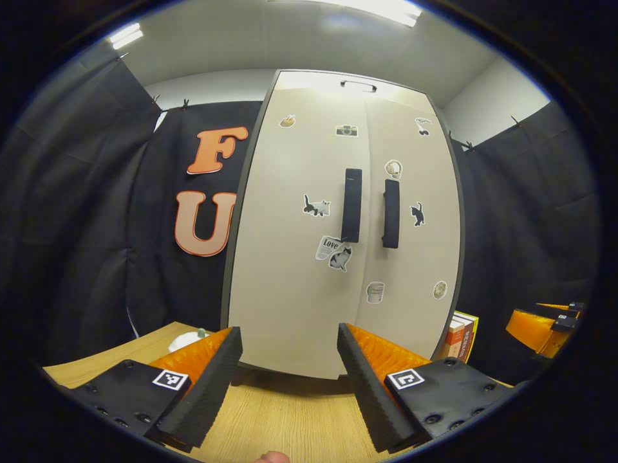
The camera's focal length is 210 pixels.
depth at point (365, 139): 0.404m
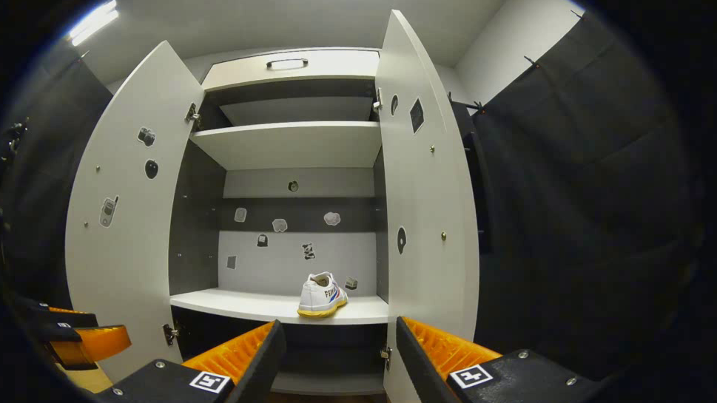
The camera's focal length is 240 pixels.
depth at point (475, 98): 1.591m
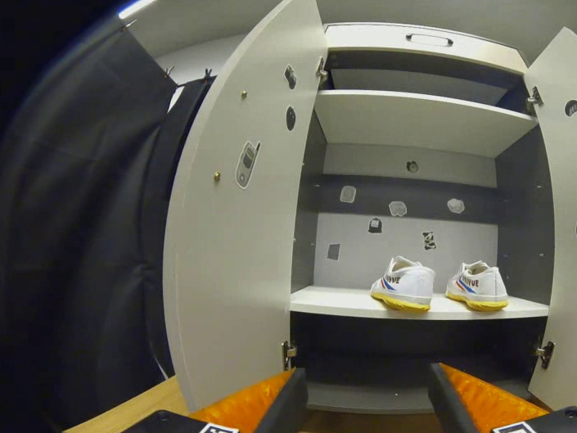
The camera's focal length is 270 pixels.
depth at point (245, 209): 0.258m
